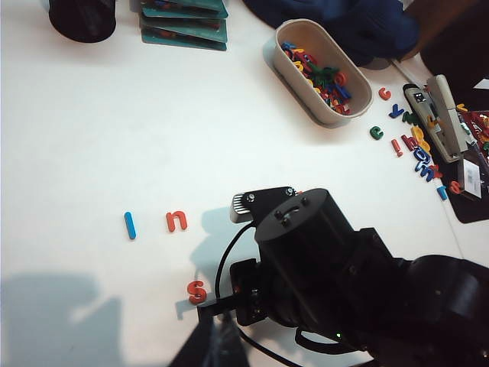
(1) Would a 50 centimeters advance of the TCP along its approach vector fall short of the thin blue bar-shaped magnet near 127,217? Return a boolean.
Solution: false
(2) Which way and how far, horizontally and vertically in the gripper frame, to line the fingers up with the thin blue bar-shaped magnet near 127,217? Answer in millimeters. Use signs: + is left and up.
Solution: [+134, -147]
